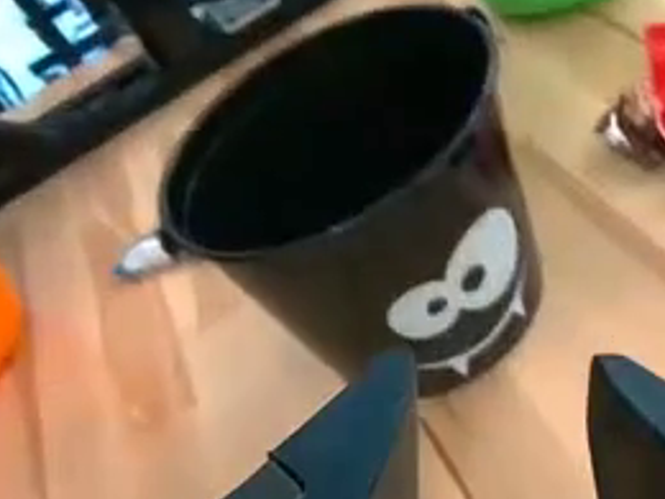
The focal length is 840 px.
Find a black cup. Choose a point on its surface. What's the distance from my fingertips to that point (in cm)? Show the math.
Where the fingertips would meet: pixel (527, 400), depth ≈ 10.9 cm
Black cup: pixel (338, 188), depth ≈ 41.4 cm
Forward = object depth − fingertip depth = 41.4 − 10.9 = 30.5 cm
Right of the fingertips ≈ -6.4 cm
Down from the fingertips ≈ -5.3 cm
Distance = √(forward² + right² + down²) = √(30.5² + (-6.4)² + (-5.3)²) = 31.6 cm
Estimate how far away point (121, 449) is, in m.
0.398
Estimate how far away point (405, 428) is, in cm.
8.6
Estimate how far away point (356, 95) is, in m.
0.395
